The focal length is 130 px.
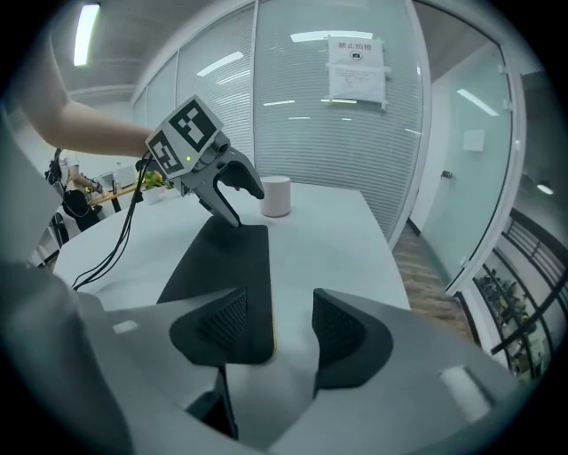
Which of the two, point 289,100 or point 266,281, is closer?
point 266,281

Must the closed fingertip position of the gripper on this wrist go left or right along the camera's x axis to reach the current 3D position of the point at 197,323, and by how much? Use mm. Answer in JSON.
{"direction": "left", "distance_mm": 32}

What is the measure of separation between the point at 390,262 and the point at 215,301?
0.267 m

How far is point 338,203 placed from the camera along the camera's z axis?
1.477ft

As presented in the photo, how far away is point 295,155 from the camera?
81.2 cm

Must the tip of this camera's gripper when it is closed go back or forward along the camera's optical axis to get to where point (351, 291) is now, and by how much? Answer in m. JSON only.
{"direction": "forward", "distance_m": 0.050}

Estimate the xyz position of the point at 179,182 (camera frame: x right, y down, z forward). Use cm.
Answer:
(-14.3, -5.7, 15.2)

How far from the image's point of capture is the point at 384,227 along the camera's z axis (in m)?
0.796

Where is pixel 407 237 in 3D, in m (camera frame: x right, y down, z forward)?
(1.853, 0.200, 1.586)

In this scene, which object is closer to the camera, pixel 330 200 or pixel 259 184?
pixel 259 184

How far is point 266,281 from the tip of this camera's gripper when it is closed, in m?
0.073

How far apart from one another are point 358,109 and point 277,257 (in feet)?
2.870

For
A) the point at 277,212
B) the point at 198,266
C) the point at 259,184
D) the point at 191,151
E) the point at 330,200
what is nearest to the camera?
the point at 191,151

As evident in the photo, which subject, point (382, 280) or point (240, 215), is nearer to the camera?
point (382, 280)

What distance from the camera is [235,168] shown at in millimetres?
226

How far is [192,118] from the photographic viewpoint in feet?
0.373

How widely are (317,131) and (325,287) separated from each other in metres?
0.844

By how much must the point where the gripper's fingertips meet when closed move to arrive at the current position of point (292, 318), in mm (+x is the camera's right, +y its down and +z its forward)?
(16, 50, 23)

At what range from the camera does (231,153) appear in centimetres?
20.1

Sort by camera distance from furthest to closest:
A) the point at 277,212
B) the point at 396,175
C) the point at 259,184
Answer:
the point at 396,175, the point at 277,212, the point at 259,184

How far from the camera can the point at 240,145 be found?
90.9cm

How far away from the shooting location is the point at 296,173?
86.9 centimetres

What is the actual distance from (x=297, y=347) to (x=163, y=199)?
73.5cm

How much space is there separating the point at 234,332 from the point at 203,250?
18.0 centimetres

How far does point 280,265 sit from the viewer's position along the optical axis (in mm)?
201

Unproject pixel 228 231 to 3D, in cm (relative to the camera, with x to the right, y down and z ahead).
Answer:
(-11.9, 1.5, 27.3)

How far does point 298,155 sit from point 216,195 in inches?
30.15
